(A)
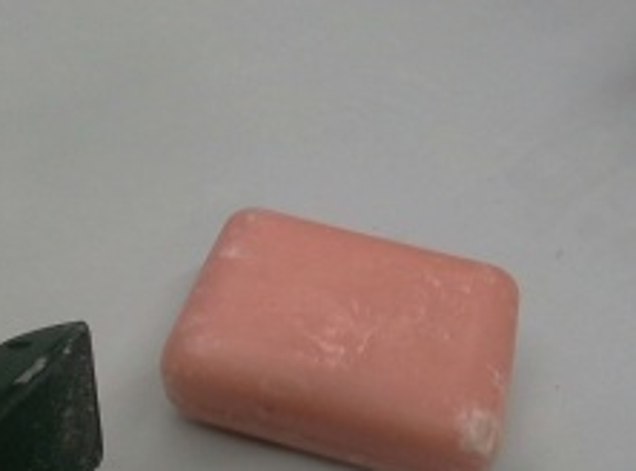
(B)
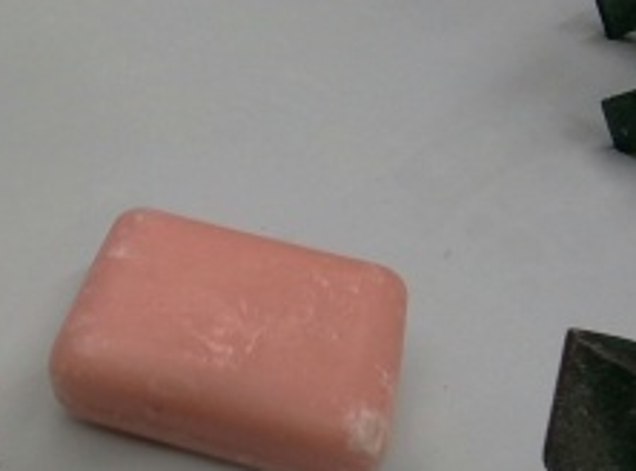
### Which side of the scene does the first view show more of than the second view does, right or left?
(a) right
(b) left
(b) left

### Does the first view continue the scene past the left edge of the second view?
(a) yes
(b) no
(a) yes

